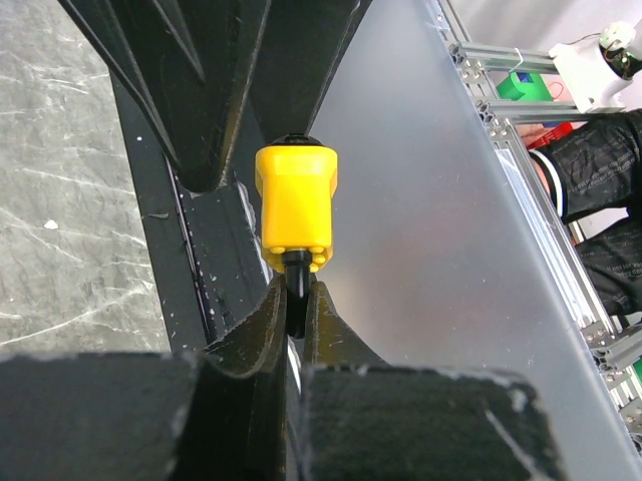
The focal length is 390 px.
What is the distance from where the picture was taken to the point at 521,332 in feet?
1.70

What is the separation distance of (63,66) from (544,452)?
0.50 meters

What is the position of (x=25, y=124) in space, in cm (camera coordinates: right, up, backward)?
(-27.2, 11.0, -35.9)

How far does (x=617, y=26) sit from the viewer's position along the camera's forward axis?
69.2 cm

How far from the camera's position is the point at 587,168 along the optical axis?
718mm

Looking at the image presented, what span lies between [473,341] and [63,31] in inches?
22.67

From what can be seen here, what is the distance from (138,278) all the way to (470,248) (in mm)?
412

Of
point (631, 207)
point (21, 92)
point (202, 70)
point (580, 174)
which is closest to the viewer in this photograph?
point (202, 70)

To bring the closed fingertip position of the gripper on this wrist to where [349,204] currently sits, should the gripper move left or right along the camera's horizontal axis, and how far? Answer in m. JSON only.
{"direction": "right", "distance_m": 0.042}

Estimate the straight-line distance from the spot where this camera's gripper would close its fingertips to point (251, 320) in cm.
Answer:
5.0

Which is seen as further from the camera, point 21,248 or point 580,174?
point 580,174

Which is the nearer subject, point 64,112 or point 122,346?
point 122,346

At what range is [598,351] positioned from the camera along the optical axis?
1.827 feet

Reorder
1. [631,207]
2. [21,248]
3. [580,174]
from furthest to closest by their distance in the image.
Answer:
[631,207] > [580,174] > [21,248]

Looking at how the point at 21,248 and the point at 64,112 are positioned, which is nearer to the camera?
the point at 21,248

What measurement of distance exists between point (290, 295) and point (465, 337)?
0.41m

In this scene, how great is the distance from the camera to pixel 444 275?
498 millimetres

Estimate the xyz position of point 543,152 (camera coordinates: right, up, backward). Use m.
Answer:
(0.418, 0.169, -0.728)

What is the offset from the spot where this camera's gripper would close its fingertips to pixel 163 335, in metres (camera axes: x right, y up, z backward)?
(-0.133, -0.064, -0.196)

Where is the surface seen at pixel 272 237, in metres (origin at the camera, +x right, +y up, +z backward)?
(-0.015, 0.002, -0.123)

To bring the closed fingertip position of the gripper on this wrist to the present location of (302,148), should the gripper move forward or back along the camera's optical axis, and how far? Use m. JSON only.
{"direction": "back", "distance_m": 0.021}

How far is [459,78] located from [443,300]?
1.329ft

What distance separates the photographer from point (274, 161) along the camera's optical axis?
12.7cm

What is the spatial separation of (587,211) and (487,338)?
0.46 meters

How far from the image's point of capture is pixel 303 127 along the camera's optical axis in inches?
6.01

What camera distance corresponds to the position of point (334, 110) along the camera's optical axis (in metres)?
0.52

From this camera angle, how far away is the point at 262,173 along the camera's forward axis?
129 mm
